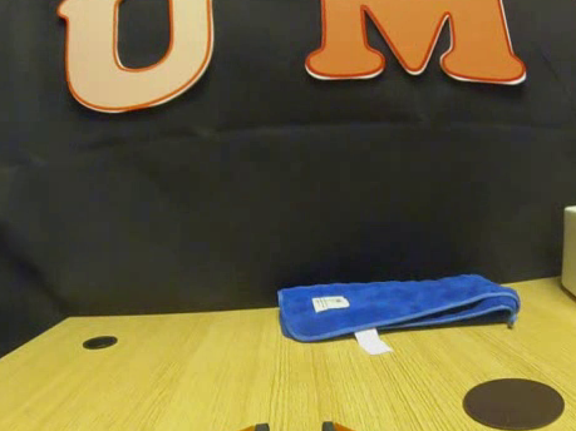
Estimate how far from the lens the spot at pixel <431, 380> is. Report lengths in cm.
36.2 cm

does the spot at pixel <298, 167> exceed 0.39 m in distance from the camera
yes

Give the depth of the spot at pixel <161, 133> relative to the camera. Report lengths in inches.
23.9 in

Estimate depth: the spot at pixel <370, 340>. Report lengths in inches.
19.3 in

